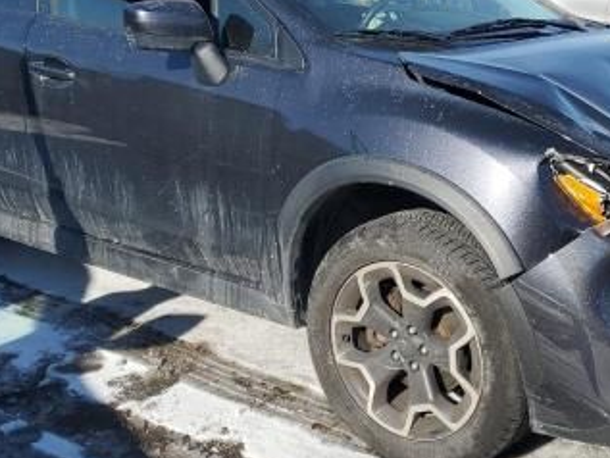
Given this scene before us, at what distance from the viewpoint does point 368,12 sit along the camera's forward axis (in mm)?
3323

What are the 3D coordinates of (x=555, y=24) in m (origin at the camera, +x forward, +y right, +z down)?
(3.74, 1.02, -0.83)

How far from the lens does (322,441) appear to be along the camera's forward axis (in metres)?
3.19

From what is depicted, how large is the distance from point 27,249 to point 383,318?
2.88m

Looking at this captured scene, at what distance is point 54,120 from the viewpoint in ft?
12.5

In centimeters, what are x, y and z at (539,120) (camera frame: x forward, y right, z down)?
(259, 66, -30)

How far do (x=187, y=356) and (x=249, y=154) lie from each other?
1057 mm

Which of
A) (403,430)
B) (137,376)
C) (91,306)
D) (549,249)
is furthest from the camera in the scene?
(91,306)

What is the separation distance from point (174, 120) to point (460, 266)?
1.24 metres

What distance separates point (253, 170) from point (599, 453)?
58.7 inches

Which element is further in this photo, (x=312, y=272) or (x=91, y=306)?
(x=91, y=306)

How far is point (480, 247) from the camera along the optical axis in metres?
2.67

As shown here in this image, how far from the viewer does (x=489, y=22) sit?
3.55m

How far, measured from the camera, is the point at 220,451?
3.15 m

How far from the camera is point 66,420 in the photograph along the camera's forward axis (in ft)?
11.1

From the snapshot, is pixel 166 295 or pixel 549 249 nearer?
pixel 549 249

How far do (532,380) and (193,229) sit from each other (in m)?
1.39

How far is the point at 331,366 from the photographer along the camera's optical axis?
10.2 ft

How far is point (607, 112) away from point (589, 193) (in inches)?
14.6

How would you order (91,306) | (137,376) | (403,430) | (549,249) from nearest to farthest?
(549,249) → (403,430) → (137,376) → (91,306)

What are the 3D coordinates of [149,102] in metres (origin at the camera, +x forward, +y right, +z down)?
(3.43, -0.56, -0.46)

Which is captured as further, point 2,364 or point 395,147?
point 2,364

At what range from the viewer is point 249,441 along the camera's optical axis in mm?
3207
